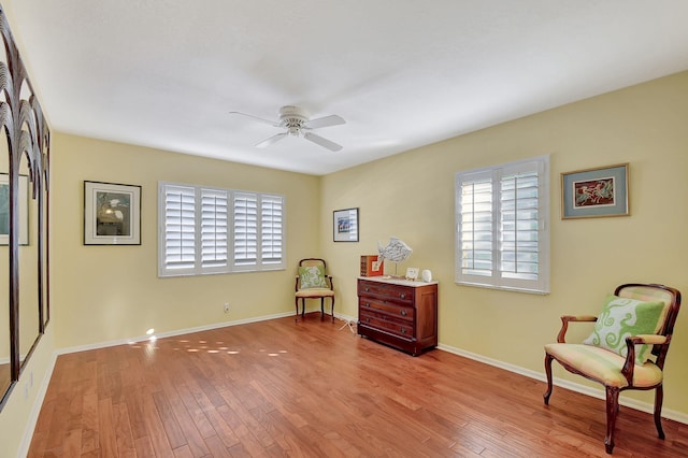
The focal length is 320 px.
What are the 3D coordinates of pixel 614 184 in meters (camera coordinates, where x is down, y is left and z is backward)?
(-0.38, -2.28, -2.72)

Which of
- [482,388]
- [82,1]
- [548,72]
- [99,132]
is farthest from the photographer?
[99,132]

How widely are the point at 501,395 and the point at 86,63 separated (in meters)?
4.21

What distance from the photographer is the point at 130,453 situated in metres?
2.08

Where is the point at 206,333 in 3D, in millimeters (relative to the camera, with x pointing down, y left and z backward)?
(1494, 1954, -4602)

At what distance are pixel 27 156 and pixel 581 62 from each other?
3.94 metres

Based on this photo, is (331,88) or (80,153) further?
(80,153)

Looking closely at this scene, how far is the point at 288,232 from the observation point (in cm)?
575

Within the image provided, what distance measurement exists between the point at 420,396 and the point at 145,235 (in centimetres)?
392

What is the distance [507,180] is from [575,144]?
65cm

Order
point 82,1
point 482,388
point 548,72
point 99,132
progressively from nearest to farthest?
point 82,1 < point 548,72 < point 482,388 < point 99,132

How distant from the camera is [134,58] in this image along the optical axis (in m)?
2.24

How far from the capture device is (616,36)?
198 cm

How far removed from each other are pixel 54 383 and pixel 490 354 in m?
4.35

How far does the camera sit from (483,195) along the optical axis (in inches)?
142

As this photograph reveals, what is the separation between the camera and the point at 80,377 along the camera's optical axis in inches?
124

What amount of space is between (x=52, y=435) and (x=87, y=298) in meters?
2.11

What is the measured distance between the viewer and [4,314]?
66.0 inches

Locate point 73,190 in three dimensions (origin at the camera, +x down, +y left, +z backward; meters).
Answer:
(-0.46, 3.25, -3.88)

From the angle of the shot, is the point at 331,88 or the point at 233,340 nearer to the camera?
the point at 331,88

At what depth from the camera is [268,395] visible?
9.30 feet

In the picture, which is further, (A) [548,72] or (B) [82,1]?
(A) [548,72]

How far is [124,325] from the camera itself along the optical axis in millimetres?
4176
